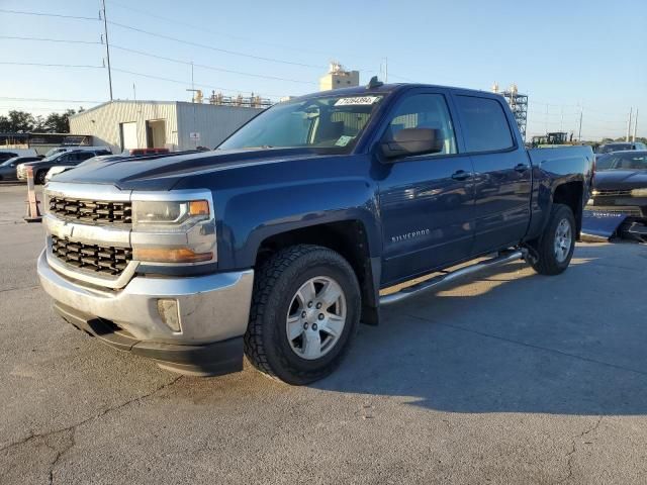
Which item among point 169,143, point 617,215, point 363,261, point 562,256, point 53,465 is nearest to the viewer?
point 53,465

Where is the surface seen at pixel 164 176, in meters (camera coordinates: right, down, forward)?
(-0.86, -0.36, 2.94)

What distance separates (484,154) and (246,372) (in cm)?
285

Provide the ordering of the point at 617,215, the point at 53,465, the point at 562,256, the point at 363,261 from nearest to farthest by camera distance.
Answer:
1. the point at 53,465
2. the point at 363,261
3. the point at 562,256
4. the point at 617,215

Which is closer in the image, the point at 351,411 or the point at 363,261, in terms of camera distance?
the point at 351,411

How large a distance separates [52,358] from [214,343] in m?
1.70

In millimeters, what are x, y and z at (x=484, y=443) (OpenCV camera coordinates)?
(825, 1027, 2783)

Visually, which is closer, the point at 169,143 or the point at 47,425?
the point at 47,425

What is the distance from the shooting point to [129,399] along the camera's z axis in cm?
327

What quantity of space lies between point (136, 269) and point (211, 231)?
1.47 feet

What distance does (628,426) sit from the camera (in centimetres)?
294

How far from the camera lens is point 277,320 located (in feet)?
10.2

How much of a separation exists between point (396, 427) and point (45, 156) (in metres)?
33.3

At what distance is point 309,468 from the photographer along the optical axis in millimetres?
2574

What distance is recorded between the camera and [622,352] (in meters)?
4.01

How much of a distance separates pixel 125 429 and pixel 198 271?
0.97m

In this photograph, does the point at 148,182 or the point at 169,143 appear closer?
the point at 148,182

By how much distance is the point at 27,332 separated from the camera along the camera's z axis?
4402mm

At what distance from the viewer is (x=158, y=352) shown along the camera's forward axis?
2.91m

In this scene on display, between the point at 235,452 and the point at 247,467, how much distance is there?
15cm

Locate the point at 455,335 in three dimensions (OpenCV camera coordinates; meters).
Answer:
(1.05, 0.75, 4.35)

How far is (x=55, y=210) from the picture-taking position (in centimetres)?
348

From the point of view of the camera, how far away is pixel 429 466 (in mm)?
2588
